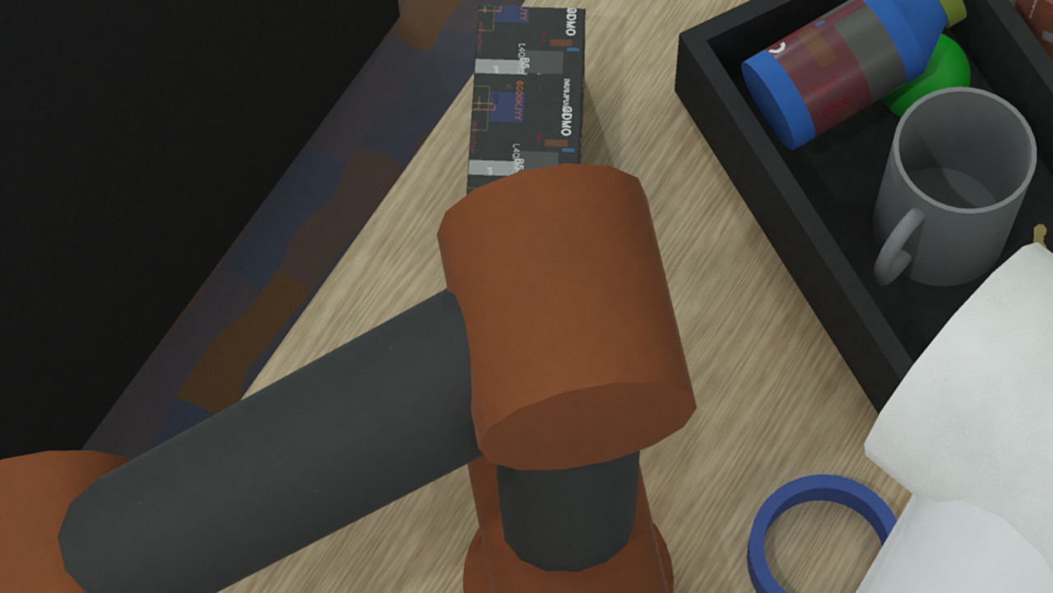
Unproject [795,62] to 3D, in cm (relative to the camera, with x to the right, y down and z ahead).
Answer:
(16.8, -14.6, 142.4)

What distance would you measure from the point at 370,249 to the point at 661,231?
191mm

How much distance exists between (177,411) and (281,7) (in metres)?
0.390

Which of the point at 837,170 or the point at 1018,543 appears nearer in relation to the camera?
the point at 1018,543

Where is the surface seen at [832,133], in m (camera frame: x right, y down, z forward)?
(0.204, -0.108, 1.525)

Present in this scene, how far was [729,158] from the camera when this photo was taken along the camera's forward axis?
149.6 cm

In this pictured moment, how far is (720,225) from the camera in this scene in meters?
1.502

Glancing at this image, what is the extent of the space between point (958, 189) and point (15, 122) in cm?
68.1

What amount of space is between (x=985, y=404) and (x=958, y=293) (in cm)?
67.6

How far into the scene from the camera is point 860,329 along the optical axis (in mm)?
1403

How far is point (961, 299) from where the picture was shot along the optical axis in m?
1.474

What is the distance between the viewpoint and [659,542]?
1378 mm

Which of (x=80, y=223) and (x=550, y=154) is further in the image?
(x=80, y=223)

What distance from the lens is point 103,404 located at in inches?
82.36

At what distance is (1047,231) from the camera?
149.3 cm

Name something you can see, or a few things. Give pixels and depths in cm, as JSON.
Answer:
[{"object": "mug", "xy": [956, 170], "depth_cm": 150.7}]

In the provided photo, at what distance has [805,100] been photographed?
1.422 m
